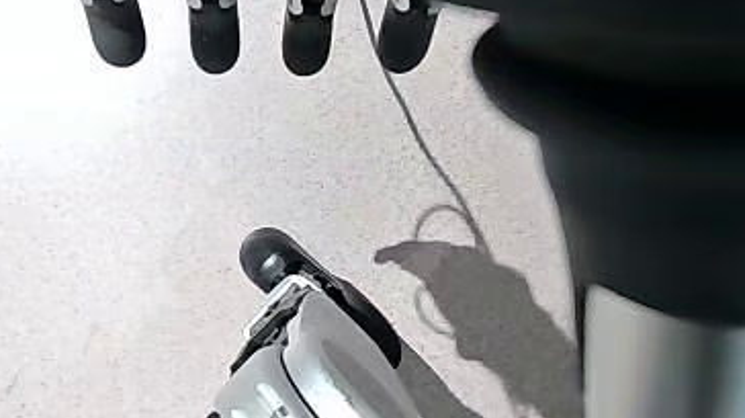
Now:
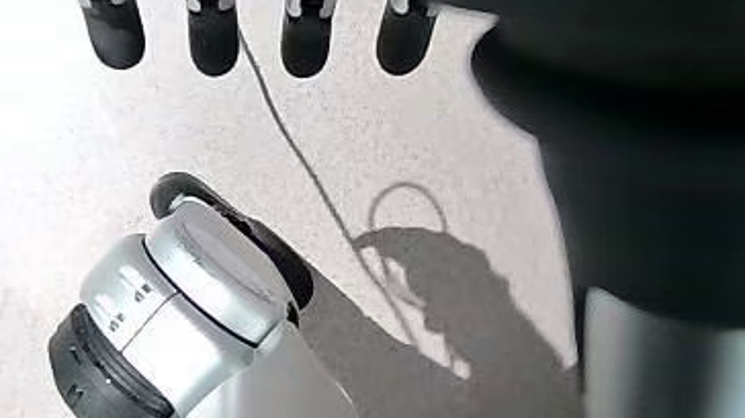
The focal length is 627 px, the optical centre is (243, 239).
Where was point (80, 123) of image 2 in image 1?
[183, 170]
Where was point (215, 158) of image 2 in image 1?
[313, 215]
